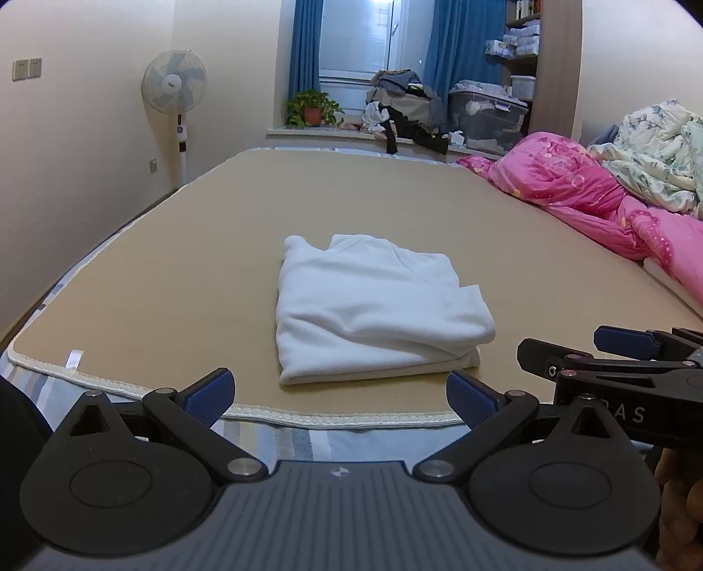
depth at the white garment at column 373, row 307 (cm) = 37
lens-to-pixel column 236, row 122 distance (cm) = 200
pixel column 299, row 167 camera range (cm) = 120
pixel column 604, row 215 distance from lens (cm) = 93
